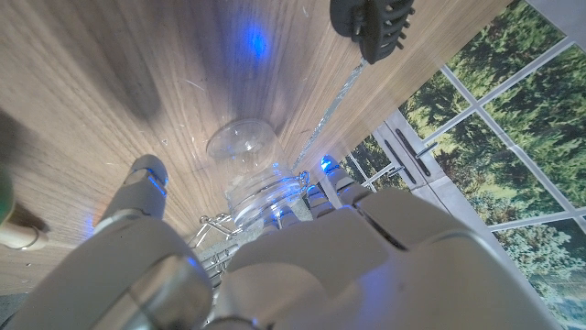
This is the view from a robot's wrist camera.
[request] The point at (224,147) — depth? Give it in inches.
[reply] 7.8 in
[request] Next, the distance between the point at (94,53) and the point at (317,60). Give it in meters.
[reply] 0.153 m
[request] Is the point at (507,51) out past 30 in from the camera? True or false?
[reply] false
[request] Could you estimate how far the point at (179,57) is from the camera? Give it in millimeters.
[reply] 120 mm
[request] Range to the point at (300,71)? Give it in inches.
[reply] 7.4 in
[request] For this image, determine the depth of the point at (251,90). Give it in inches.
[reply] 6.9 in
